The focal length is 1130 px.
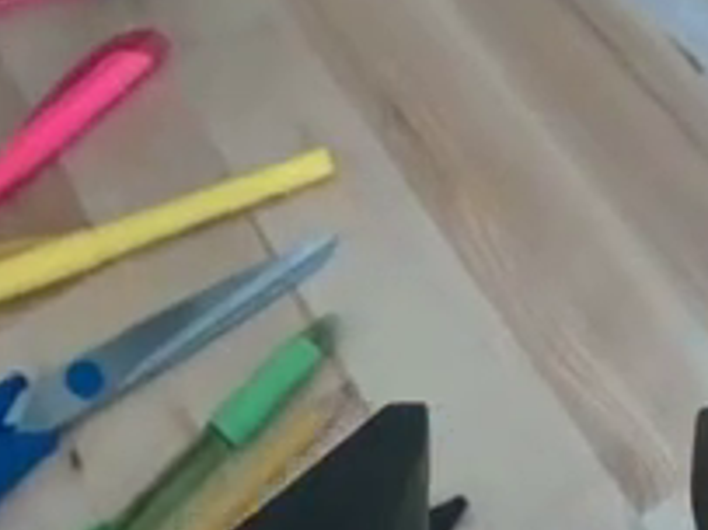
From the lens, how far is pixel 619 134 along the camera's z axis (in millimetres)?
334

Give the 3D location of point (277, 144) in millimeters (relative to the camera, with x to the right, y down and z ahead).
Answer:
(-23, -37, 355)

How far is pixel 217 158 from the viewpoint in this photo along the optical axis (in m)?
0.357

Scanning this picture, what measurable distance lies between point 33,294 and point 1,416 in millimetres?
40

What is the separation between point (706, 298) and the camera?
0.307m

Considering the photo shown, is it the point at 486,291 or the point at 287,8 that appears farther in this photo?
the point at 287,8

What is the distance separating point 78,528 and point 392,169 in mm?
135

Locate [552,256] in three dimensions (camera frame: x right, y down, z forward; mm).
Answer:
(57, -2, 322)

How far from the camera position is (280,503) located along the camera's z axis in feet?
0.277

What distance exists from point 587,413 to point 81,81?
0.620 feet

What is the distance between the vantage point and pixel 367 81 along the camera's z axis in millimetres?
358

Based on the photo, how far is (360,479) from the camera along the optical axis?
0.088 meters

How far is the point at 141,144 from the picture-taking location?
36.4 cm

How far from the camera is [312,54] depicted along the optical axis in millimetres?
367

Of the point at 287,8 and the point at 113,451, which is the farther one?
the point at 287,8

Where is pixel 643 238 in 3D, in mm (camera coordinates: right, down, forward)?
(83, -7, 318)

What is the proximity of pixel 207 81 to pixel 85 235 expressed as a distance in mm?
65

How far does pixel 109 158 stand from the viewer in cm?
36.4

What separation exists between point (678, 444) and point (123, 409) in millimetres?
153

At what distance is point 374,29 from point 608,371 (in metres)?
0.137
